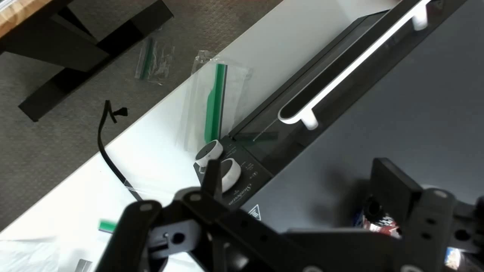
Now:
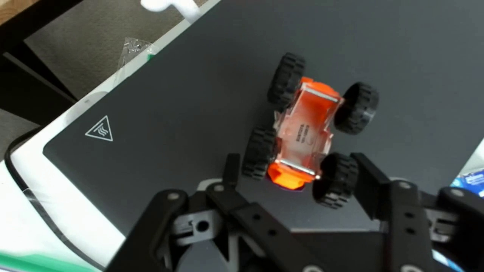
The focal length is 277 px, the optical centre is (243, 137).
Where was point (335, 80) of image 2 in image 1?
hidden
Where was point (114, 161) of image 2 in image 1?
hidden
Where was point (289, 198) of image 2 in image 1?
hidden
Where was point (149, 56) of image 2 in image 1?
[218, 65]
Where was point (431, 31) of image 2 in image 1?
[462, 148]
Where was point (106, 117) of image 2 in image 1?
[257, 205]
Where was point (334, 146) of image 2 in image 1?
hidden
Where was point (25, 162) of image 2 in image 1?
[118, 155]
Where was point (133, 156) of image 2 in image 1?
[273, 228]
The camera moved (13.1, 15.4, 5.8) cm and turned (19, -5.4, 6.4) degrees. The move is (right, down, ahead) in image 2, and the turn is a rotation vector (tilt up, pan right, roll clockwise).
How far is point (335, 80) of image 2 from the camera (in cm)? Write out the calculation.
Match in image 1: hidden, so can't triangulate
Estimated depth ≈ 18.6 cm
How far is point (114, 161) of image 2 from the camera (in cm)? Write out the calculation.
Match in image 1: hidden, so can't triangulate
Estimated depth ≈ 16.2 cm
